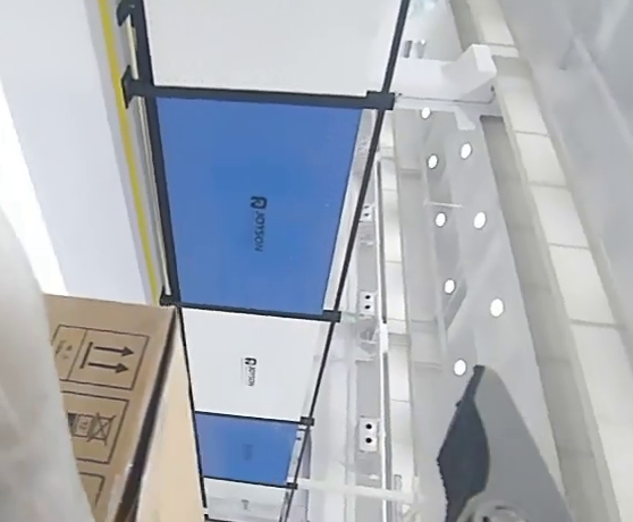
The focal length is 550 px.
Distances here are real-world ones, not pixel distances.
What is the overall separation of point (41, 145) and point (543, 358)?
5.561 m

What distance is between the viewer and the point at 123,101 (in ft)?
7.631

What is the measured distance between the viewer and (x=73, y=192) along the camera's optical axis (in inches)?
74.87

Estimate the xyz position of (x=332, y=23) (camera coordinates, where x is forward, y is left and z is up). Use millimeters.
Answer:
(2184, -49, 870)

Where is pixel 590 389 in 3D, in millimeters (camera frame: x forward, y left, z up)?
(5393, -2513, -1210)

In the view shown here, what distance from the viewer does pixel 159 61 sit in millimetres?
2309

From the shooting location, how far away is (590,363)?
5.513m

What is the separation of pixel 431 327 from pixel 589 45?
3383 millimetres

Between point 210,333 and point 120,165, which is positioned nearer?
point 120,165

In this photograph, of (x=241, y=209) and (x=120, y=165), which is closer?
(x=120, y=165)

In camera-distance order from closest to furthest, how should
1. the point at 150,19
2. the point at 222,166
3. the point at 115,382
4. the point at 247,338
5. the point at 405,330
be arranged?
the point at 115,382, the point at 150,19, the point at 222,166, the point at 247,338, the point at 405,330

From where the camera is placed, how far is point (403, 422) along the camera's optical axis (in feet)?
22.529

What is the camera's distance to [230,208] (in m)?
2.780

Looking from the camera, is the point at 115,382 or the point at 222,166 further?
the point at 222,166

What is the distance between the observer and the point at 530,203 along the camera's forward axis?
6379 millimetres

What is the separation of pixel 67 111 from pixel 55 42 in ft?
0.738

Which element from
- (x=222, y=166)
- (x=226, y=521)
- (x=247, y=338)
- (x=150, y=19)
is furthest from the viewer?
(x=226, y=521)

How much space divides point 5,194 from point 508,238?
22.103ft

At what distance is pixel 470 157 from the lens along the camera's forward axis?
7.231 metres

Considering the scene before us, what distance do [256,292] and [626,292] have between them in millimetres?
4253

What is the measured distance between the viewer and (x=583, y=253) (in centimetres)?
606.5

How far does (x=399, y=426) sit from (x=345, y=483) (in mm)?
1025

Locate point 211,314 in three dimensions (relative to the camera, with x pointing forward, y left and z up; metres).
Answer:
(3.297, 0.633, -0.325)
